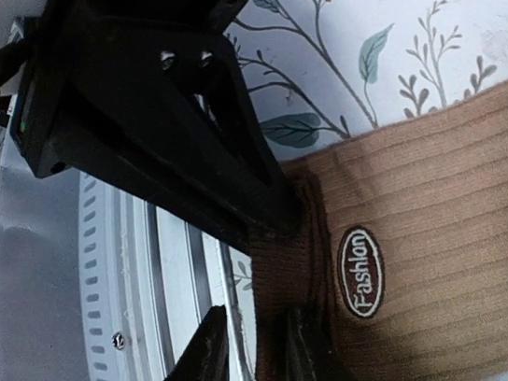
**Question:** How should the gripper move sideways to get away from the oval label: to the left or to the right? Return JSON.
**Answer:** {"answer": "left"}

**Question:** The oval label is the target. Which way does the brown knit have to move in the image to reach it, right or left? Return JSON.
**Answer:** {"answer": "left"}

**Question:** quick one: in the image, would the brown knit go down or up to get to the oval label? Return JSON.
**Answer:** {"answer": "down"}

